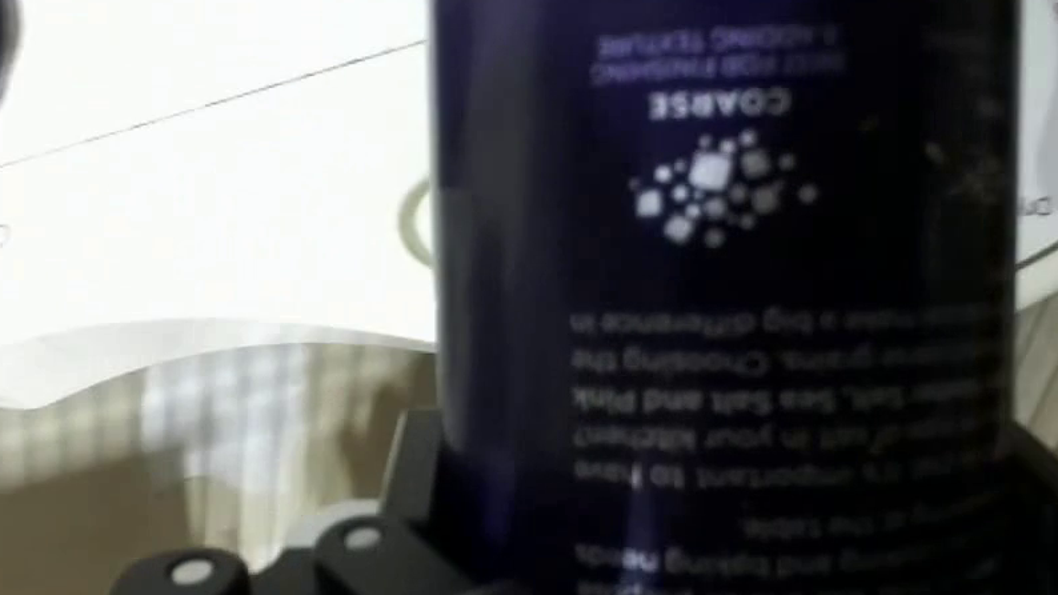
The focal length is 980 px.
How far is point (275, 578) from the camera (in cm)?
11.1
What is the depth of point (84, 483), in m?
0.807
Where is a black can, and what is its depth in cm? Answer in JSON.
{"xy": [728, 231], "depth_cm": 10.4}
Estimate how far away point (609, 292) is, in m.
0.108
